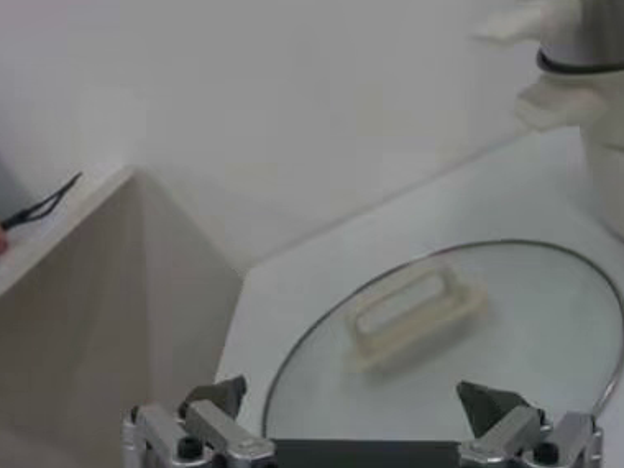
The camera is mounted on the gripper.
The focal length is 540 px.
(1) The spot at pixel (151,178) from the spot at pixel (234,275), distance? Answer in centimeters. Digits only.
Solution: 17.5
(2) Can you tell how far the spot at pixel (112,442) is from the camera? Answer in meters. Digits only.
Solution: 0.922
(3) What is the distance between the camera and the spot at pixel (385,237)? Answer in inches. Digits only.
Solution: 24.8
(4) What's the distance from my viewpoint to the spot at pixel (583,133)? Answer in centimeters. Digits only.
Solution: 37.2
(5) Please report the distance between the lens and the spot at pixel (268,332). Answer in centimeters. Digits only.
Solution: 57.2
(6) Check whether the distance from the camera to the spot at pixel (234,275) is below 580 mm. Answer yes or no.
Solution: No.
